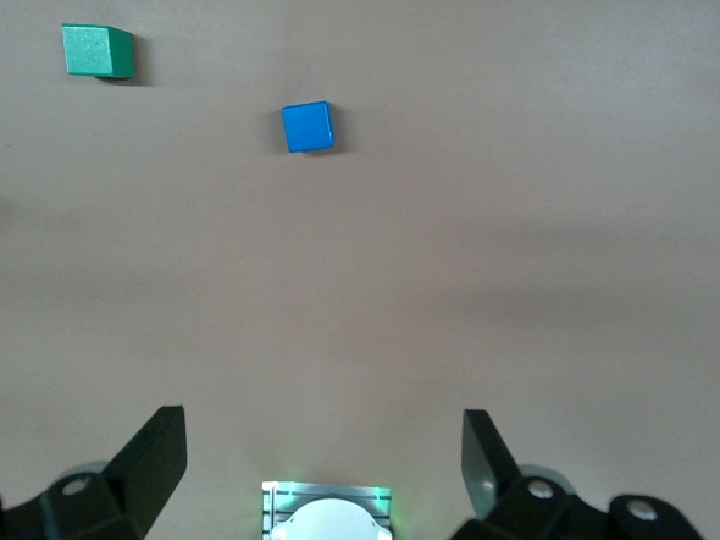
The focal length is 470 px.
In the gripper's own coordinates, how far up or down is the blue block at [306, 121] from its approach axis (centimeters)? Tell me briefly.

It's 15.6 cm up.

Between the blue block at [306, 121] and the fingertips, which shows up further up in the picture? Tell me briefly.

In the picture, the blue block at [306, 121] appears further up.

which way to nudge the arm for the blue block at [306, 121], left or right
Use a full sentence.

With respect to the fingers, the blue block at [306, 121] is located on the left.

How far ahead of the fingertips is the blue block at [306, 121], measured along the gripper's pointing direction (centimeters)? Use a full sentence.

Along where the gripper points, the separation between its tips and the blue block at [306, 121] is 36.7 cm.

